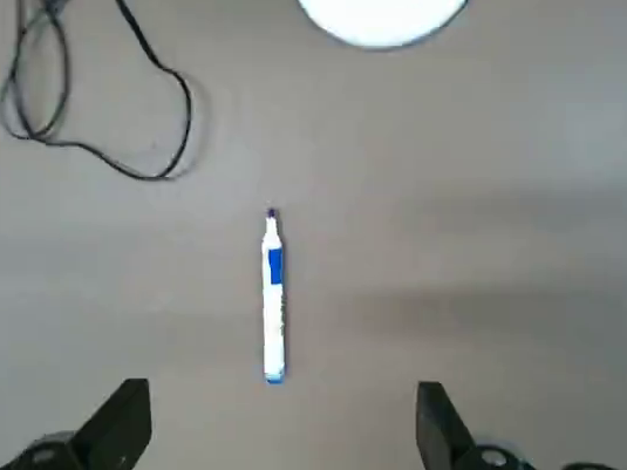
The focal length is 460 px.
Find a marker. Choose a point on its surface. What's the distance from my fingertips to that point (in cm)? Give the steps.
Where the fingertips would meet: pixel (286, 387), depth ≈ 15.6 cm
Marker: pixel (274, 315), depth ≈ 35.6 cm
Ahead = object depth - fingertip depth = 35.6 - 15.6 = 20.0 cm
Right of the fingertips ≈ -1.9 cm
Down from the fingertips ≈ 0.9 cm
Total distance = sqrt(ahead^2 + right^2 + down^2) = sqrt(20.0^2 + (-1.9)^2 + 0.9^2) = 20.1 cm
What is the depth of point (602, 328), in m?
0.328
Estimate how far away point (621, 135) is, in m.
0.312
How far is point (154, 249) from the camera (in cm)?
37.1
